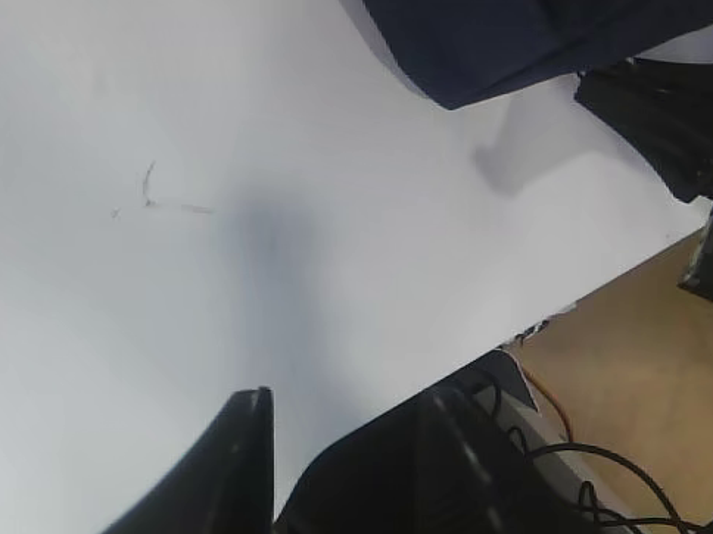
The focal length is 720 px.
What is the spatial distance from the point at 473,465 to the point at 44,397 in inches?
11.76

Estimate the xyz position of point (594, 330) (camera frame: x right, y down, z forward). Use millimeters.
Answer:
(470, 125, 1458)

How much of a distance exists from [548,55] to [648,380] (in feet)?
4.41

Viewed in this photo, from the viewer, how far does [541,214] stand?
0.42 meters

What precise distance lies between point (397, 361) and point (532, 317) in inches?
3.42

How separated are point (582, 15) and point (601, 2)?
0.01m

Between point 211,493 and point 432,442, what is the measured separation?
36mm

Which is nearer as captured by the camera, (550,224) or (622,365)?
(550,224)

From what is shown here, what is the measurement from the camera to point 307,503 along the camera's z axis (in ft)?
2.84

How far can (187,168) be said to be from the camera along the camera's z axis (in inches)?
14.13

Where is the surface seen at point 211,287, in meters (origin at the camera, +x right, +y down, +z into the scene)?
(-0.073, 0.010, 0.364)

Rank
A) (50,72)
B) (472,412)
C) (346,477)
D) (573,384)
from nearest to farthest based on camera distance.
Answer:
1. (472,412)
2. (50,72)
3. (346,477)
4. (573,384)

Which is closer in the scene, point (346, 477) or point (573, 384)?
point (346, 477)

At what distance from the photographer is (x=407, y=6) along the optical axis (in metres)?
0.36

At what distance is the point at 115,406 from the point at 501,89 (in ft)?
0.79

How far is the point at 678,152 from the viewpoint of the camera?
0.33 m

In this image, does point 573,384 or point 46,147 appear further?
point 573,384

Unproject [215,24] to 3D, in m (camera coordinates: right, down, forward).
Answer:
(-0.071, -0.122, 0.361)

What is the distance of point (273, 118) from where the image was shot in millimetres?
372

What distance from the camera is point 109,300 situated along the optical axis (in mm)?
349

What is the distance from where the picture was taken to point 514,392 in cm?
118.7

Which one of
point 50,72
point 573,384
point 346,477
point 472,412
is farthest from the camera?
point 573,384

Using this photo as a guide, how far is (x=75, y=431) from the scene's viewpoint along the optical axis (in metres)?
0.34
